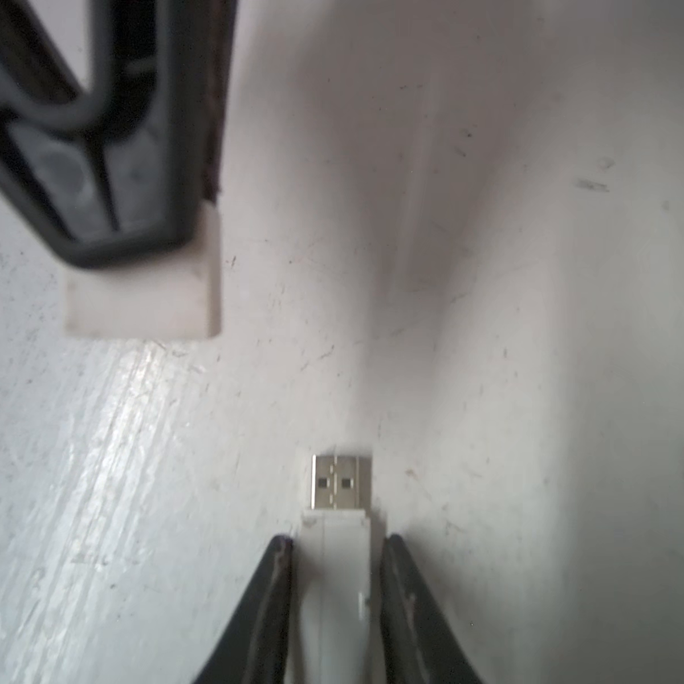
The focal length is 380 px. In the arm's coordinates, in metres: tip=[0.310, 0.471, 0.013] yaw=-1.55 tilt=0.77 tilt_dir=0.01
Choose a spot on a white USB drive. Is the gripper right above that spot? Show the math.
White USB drive: at (335, 568)
Where the gripper would land: (339, 558)
Error right in the picture ~ -0.001 m
Error up in the picture ~ -0.001 m
Picture right, in the arm's axes = (cos(yaw), sin(yaw)) = (cos(-1.55), sin(-1.55)) = (0.021, -1.000)
Picture up, in the arm's axes = (-sin(yaw), cos(yaw)) = (1.000, 0.021)
Move = error right * picture right + error up * picture up = -0.001 * (0.021, -1.000) + (-0.001) * (1.000, 0.021) = (-0.001, 0.001) m
Target = tip + move = (0.310, 0.471) + (-0.001, 0.001) = (0.309, 0.472) m
Length of the move = sqrt((-0.001)**2 + 0.001**2) = 0.001 m
Lined up (within 0.02 m)? 0.001 < 0.02, so yes
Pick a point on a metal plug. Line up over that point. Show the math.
Metal plug: at (341, 482)
Where the gripper would land: (339, 558)
Error right in the picture ~ 0.001 m
Error up in the picture ~ 0.017 m
Picture right, in the arm's axes = (cos(yaw), sin(yaw)) = (cos(-1.55), sin(-1.55)) = (0.021, -1.000)
Picture up, in the arm's axes = (-sin(yaw), cos(yaw)) = (1.000, 0.021)
Move = error right * picture right + error up * picture up = 0.001 * (0.021, -1.000) + 0.017 * (1.000, 0.021) = (0.017, -0.001) m
Target = tip + move = (0.310, 0.471) + (0.017, -0.001) = (0.327, 0.470) m
Length of the move = sqrt(0.017**2 + (-0.001)**2) = 0.017 m
Lined up before the move (within 0.02 m)? 0.017 < 0.02, so yes
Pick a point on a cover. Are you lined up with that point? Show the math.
Cover: at (143, 301)
Where the gripper would land: (339, 558)
Error right in the picture ~ -0.024 m
Error up in the picture ~ 0.038 m
Picture right, in the arm's axes = (cos(yaw), sin(yaw)) = (cos(-1.55), sin(-1.55)) = (0.021, -1.000)
Picture up, in the arm's axes = (-sin(yaw), cos(yaw)) = (1.000, 0.021)
Move = error right * picture right + error up * picture up = -0.024 * (0.021, -1.000) + 0.038 * (1.000, 0.021) = (0.037, 0.025) m
Target = tip + move = (0.310, 0.471) + (0.037, 0.025) = (0.347, 0.496) m
Length of the move = sqrt(0.037**2 + 0.025**2) = 0.045 m
Lined up (within 0.02 m)? 0.045 >= 0.02, so no
